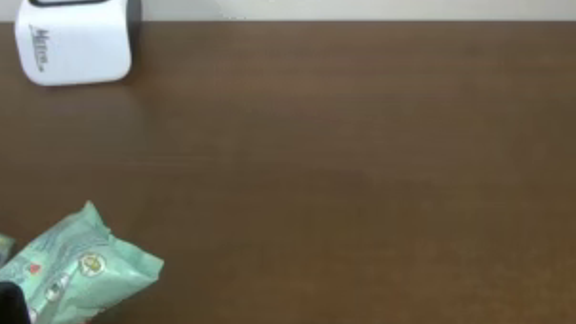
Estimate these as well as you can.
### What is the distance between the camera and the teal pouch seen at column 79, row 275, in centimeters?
It's about 28.9 cm away.

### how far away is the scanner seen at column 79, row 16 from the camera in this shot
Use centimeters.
50.4 cm.

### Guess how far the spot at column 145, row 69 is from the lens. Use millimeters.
I'd say 554 mm.

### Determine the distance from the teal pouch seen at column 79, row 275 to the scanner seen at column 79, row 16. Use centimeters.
It's about 28.4 cm.

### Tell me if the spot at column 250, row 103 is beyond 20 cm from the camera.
yep

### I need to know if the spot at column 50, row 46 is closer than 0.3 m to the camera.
nope

